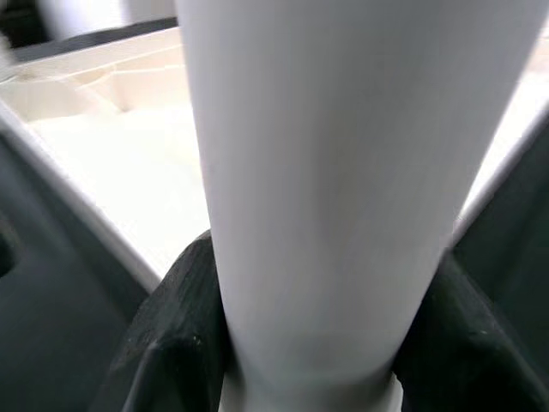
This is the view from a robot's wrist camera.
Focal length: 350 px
Is point (370, 35) in excess of 8 centimeters from the lens? Answer yes or no.

No.

Along the viewing direction, how far away is point (326, 275)?

Roughly 5.1 centimeters.

From this vantage point, how far off is point (274, 348)?

Roughly 5.8 centimeters.

For my depth test, please say which of point (306, 136) and point (256, 399) is the farther object.

Point (256, 399).

the depth at point (395, 57)?

Roughly 3.9 centimeters.

What depth would a depth sensor at the camera report for point (347, 359)?

Roughly 5.8 centimeters.

How far does point (306, 136) sit from point (395, 57)?

Roughly 1.4 centimeters.

